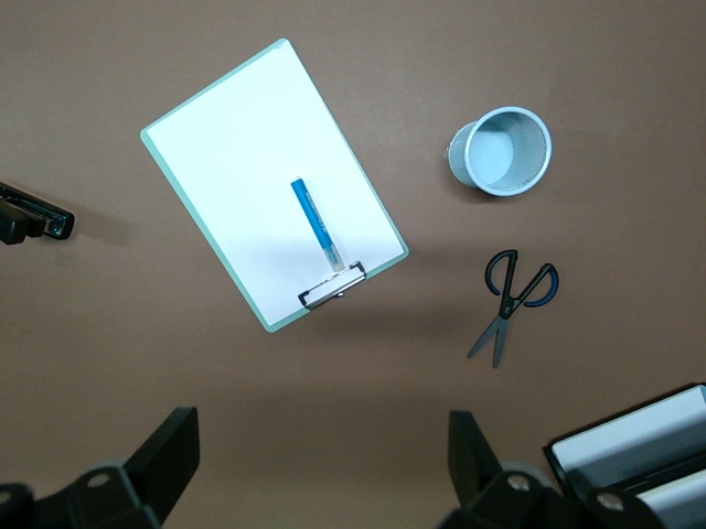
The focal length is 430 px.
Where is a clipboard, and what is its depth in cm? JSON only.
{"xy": [258, 129], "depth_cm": 53.5}
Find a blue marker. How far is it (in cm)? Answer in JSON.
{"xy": [300, 190], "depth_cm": 53.3}
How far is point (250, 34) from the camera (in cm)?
51.6
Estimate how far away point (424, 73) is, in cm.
51.9
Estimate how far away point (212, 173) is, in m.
0.547
